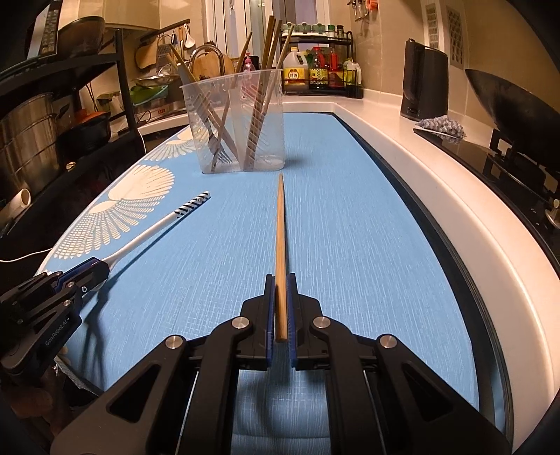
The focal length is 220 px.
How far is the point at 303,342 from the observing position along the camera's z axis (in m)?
0.07

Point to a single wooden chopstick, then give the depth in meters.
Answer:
(280, 238), 0.174 meters

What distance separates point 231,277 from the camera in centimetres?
16.6

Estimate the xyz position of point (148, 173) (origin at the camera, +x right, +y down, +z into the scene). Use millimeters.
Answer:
(-260, -111, 359)

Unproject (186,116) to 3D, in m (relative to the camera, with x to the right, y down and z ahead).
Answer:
(-0.361, -0.438, 0.692)

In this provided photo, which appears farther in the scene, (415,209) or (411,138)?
(411,138)

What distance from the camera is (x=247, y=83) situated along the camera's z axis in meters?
0.24

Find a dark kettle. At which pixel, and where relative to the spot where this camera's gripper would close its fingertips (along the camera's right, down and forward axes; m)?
(425,84), offset (0.390, -0.424, 0.245)

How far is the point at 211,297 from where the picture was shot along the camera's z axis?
151mm

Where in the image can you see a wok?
[515,105]

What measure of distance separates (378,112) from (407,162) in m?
0.40

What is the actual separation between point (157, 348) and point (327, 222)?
0.616ft

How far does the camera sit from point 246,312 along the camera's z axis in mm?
89

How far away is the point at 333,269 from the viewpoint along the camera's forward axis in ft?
0.55

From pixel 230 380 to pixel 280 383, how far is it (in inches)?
2.71

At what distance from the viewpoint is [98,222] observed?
0.790 feet

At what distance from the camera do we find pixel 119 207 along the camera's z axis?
0.27m

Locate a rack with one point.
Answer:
[325,40]

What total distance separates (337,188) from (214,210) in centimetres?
15.5

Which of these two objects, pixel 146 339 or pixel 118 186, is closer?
pixel 146 339

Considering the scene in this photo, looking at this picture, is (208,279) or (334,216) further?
(334,216)
